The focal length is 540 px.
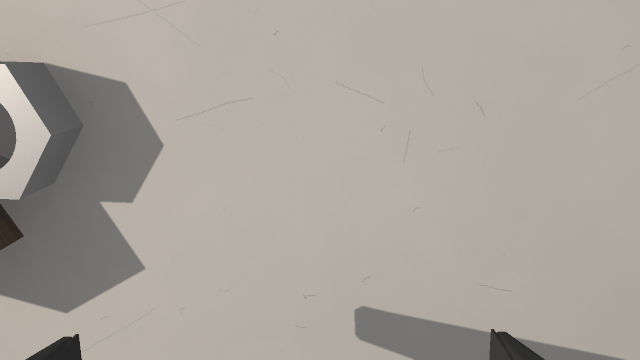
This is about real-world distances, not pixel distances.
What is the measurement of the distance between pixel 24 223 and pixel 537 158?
16.9cm

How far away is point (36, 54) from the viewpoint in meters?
0.167

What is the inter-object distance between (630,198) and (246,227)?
12.4 cm

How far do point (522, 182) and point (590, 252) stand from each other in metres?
0.033

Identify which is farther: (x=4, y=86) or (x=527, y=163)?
(x=527, y=163)

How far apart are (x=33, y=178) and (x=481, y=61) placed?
0.137 m

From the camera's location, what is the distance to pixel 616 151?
16.9 centimetres

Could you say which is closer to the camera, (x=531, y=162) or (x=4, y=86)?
(x=4, y=86)

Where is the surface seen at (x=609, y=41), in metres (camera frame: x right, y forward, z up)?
(0.086, 0.161, 0.041)

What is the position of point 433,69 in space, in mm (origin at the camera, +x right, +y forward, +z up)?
(35, 164, 34)

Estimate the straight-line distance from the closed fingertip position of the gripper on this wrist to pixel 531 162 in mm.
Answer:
98

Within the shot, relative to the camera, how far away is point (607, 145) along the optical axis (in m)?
0.168

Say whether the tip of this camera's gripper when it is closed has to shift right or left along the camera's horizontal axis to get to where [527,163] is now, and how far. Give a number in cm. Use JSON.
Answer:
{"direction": "right", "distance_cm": 7.4}

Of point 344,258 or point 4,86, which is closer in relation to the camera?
point 4,86

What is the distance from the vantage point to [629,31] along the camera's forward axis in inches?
6.31

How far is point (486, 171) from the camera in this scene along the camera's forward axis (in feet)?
0.562

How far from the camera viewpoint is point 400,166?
0.564ft

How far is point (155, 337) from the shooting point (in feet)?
0.619

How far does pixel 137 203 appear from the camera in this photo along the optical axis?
17.7 cm

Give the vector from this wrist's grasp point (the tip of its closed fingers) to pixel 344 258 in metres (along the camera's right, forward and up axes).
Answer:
(0.016, 0.051, 0.015)

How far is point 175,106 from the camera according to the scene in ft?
0.556

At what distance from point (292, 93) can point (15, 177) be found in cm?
8.4

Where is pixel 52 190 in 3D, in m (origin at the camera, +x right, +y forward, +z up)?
(-0.088, 0.177, -0.003)

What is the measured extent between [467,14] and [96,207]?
0.434ft
